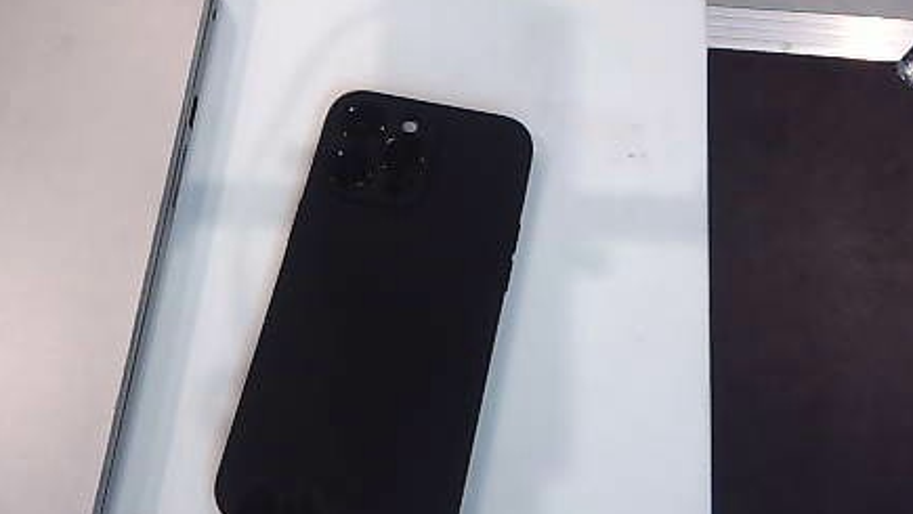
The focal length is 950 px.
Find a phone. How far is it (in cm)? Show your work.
Pixel: (355, 418)
Edges: (269, 305), (492, 353)
Size in pixels = √((492 - 269)² + (353 - 305)²) = 228 px
Real size ≈ 7.9 cm
Distance from the camera = focal length × real size / size in pixels = 950 × 7.9 / 228 = 32.9 cm
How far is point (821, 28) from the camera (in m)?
0.572
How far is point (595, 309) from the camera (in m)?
0.334
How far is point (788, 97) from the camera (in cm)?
54.8
